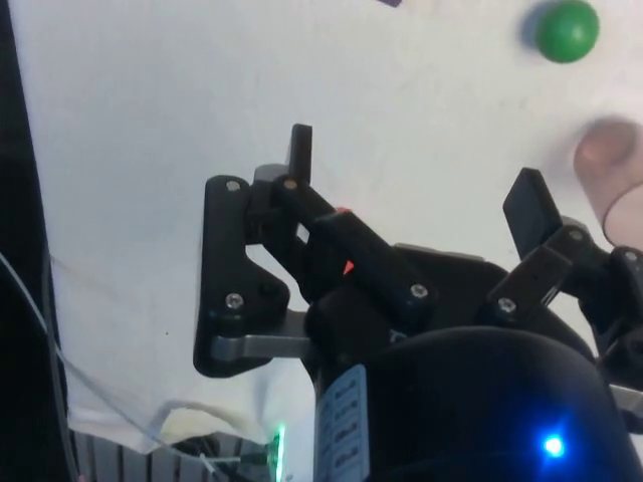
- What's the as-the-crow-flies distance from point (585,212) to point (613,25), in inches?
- They're about 7 in apart.
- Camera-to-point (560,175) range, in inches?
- About 21 in from the camera.
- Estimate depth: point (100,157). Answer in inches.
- Estimated at 21 in.
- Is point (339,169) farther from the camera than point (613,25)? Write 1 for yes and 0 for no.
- 1
